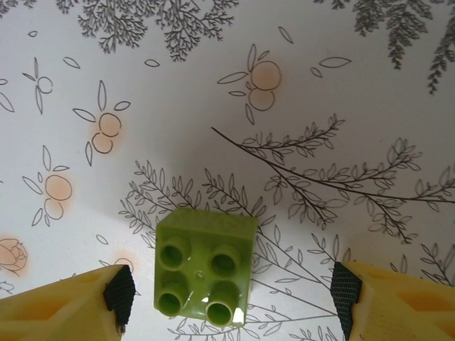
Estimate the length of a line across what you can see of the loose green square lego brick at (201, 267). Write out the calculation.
Physical size ≈ 3.6 cm
Edges: (194, 318), (209, 211)
Apparent size = sqrt((209 - 194)^2 + (318 - 211)^2) = 108 px
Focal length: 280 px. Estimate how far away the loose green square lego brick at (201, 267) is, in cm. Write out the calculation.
Distance = focal length * physical size / apparent size = 280 * 3.6 / 108 = 9.3 cm
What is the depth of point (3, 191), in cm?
12.2
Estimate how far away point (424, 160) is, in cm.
8.8
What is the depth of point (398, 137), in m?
0.089
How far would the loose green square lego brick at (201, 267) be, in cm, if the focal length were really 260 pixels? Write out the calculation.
Distance = focal length * physical size / apparent size = 260 * 3.6 / 108 = 8.7 cm
